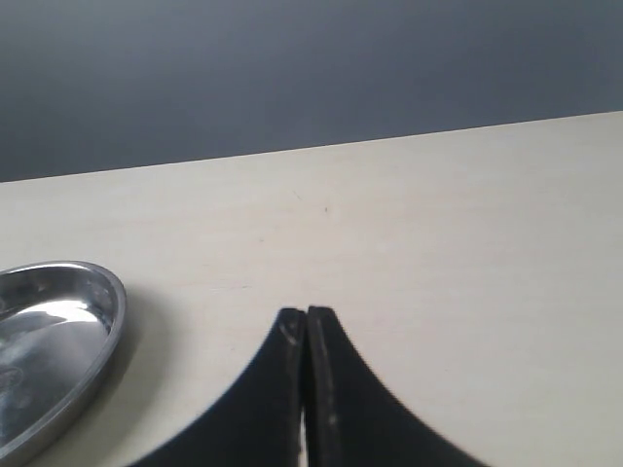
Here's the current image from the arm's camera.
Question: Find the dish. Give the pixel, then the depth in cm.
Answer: (58, 322), 39.2 centimeters

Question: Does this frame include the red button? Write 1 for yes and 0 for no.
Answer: 0

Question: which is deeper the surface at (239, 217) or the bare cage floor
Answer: no bare cage floor in view

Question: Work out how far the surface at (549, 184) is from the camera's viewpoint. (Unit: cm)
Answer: 42.2 centimeters

